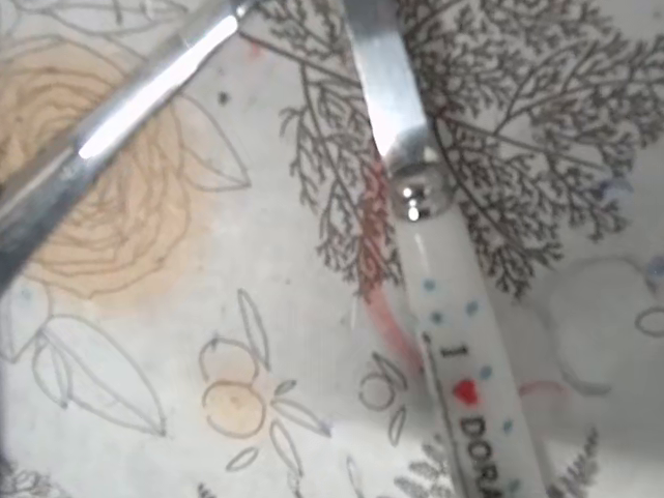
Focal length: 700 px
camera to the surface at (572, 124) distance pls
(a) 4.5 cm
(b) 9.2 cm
(b)
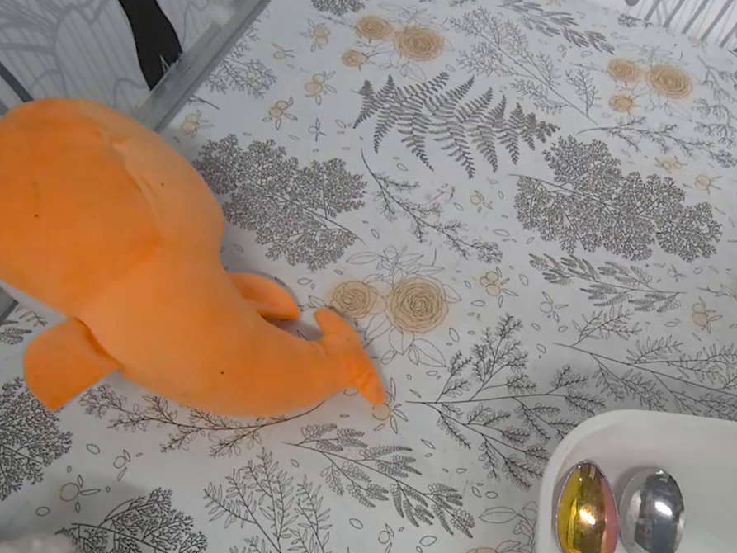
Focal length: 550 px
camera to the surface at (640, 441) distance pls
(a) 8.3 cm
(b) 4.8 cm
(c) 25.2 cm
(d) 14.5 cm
(c)
